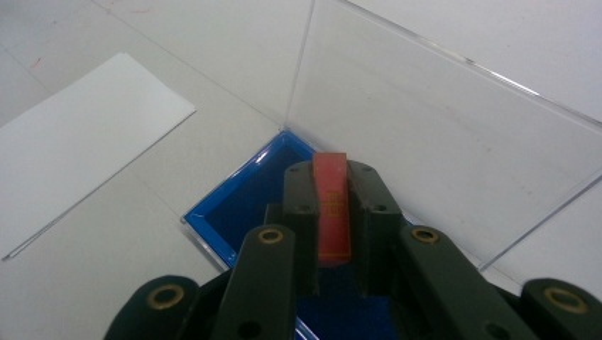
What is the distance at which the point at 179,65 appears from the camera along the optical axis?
260mm

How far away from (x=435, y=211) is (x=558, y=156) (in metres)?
0.092

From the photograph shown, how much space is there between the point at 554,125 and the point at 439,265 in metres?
0.211

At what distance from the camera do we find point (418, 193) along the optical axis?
0.190 meters

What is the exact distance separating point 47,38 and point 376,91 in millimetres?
309

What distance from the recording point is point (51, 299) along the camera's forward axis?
0.570ft

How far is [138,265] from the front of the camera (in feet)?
0.591

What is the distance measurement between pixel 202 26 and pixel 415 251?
289 mm

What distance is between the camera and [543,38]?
24.6 centimetres

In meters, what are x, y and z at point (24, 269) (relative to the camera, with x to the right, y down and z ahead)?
(-0.165, 0.060, 0.183)

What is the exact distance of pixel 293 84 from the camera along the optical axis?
24.1cm

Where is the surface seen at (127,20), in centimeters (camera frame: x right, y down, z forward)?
(-16.7, -14.4, 29.6)

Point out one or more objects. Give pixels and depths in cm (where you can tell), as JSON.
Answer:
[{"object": "thin red strip", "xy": [331, 206], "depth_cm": 9.5}, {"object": "clear plastic lid", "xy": [439, 128]}]

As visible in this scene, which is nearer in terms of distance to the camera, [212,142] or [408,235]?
[408,235]

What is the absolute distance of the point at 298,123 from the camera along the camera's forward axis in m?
0.222

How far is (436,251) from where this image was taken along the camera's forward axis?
0.066 metres

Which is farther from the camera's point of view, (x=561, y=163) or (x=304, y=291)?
(x=561, y=163)

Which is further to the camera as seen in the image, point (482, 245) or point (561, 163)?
point (561, 163)
